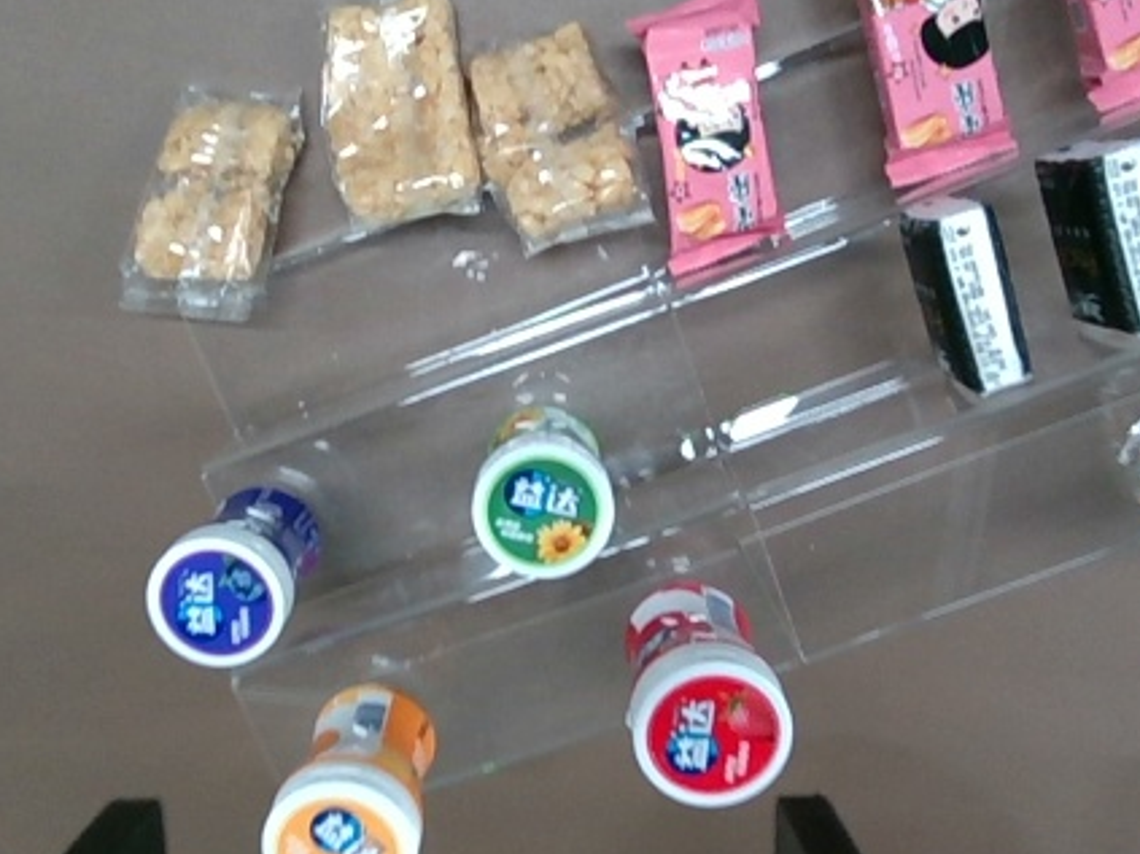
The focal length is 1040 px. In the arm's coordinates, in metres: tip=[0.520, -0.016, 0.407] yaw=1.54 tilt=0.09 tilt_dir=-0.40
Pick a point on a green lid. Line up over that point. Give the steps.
Green lid: at (543, 494)
Spot straight below the gripper: (543, 454)
Offset right in the image ≈ -0.001 m
Offset up in the image ≈ -0.015 m
Image right, in the arm's axes = (cos(yaw), sin(yaw)) = (cos(1.54), sin(1.54)) = (0.031, 1.000)
Image up, in the arm's axes = (-sin(yaw), cos(yaw)) = (-1.000, 0.031)
Move = offset right × image right + offset up × image up = -0.001 × (0.031, 1.000) + (-0.015) × (-1.000, 0.031) = (0.015, -0.001) m
Goal = tip + move = (0.520, -0.016) + (0.015, -0.001) = (0.535, -0.017) m
Distance to move = √(0.015² + (-0.001)²) = 0.015 m
Lined up already (within 0.02 m)? 0.015 < 0.02, so yes
